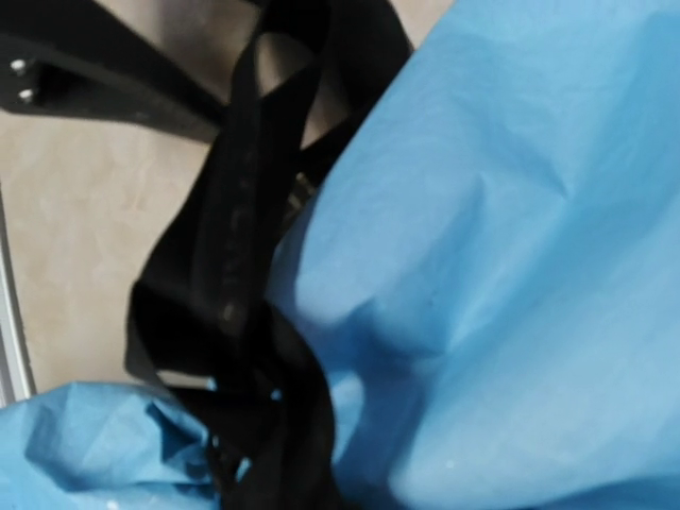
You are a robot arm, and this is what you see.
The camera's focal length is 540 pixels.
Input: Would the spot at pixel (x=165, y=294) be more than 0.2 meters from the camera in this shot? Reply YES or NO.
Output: NO
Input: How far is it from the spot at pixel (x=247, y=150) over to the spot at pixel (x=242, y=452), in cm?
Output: 6.2 centimeters
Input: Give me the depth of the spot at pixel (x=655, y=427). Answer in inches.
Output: 2.7 inches
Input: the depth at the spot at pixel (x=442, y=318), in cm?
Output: 11.3 centimeters
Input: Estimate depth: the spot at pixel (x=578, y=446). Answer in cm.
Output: 7.6 centimeters
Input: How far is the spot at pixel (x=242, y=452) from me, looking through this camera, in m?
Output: 0.098 meters
